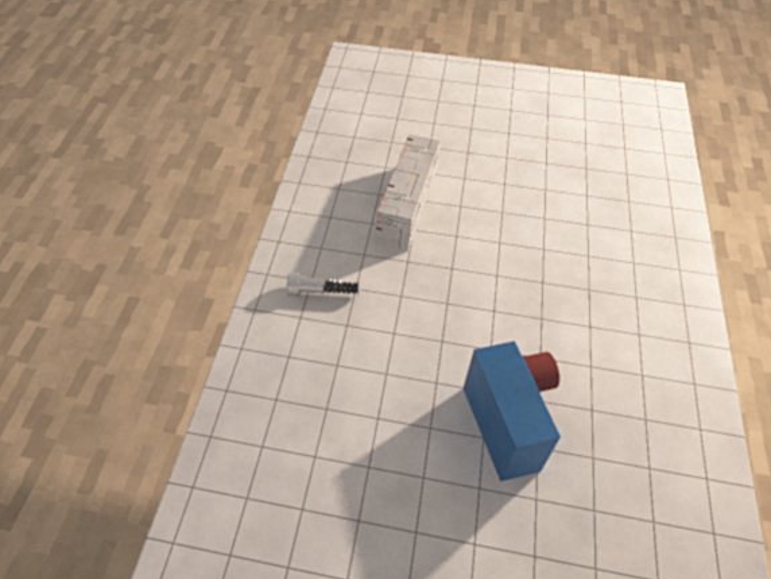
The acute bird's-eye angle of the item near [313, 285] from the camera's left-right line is 2 degrees.
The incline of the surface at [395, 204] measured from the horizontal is 0 degrees.
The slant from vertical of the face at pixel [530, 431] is 90 degrees.
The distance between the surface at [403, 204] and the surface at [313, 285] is 5.4 inches.
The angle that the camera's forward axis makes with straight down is 38 degrees.
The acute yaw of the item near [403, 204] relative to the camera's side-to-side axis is 74 degrees.
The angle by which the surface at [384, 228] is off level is 90 degrees.
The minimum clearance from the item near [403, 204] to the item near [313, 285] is 2.8 inches.
